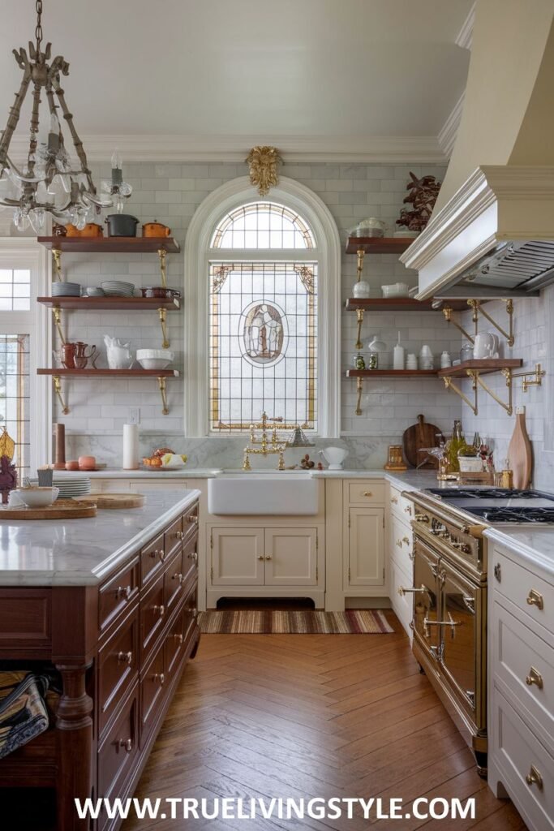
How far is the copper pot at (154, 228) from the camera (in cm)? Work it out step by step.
Edges: (141, 229), (170, 230)
Physical size: about 20.9 cm
Size in pixels = sqrt((170 - 141)^2 + (230 - 229)^2) = 29 px
Focal length: about 650 px
Distance from the camera = focal length * physical size / size in pixels = 650 * 20.9 / 29 = 468.4 cm
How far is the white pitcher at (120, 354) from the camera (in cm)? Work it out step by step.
Edges: (113, 337), (113, 370)
Physical size: about 23.9 cm
Size in pixels = 370 - 337 = 33 px
Distance from the camera = focal length * physical size / size in pixels = 650 * 23.9 / 33 = 470.8 cm
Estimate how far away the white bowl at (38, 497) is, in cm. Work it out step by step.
Edges: (12, 496), (58, 496)
Physical size: about 16.8 cm
Size in pixels = 58 - 12 = 46 px
Distance from the camera = focal length * physical size / size in pixels = 650 * 16.8 / 46 = 237.4 cm
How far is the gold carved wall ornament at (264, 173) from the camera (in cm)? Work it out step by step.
Edges: (264, 145), (264, 195)
Physical size: about 37.2 cm
Size in pixels = 195 - 145 = 50 px
Distance from the camera = focal length * physical size / size in pixels = 650 * 37.2 / 50 = 483.6 cm
